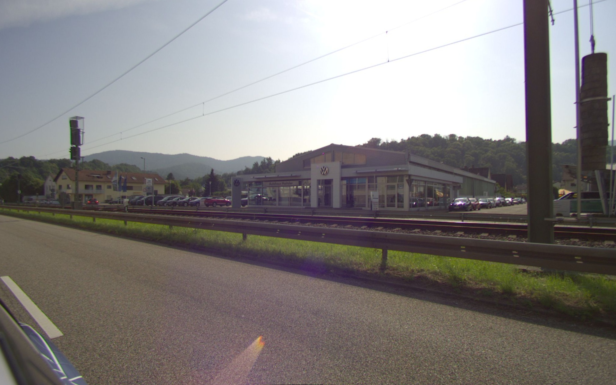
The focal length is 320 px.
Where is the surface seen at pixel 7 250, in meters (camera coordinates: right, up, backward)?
(-8.45, -1.65, -9.15)

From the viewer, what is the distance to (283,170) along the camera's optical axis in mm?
37832

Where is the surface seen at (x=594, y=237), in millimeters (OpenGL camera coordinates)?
(6807, -1043, -7490)

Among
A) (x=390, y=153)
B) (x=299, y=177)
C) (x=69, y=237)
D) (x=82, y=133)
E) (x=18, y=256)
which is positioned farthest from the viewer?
(x=299, y=177)

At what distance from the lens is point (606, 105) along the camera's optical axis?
17.5ft

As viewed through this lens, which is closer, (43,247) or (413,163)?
(43,247)

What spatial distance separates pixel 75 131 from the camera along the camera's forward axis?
80.8ft

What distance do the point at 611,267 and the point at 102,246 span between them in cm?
1118

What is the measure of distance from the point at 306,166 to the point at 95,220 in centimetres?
2574

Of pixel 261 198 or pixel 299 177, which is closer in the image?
pixel 299 177

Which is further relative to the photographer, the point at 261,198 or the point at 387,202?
the point at 261,198

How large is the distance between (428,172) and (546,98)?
26906 mm

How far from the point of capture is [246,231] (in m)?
8.04

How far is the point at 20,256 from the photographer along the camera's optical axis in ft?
26.6

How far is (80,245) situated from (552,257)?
11493mm

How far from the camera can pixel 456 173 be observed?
43325mm

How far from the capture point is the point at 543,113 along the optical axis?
6.22 metres

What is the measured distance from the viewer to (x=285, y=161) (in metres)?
37.5

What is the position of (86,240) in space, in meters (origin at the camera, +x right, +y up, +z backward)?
(-7.43, -1.63, -10.95)

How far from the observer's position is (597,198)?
2458 cm

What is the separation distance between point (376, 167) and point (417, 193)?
201 inches

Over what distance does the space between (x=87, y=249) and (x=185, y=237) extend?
9.05 feet

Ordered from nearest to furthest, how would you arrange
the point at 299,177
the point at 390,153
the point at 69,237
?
the point at 69,237, the point at 390,153, the point at 299,177
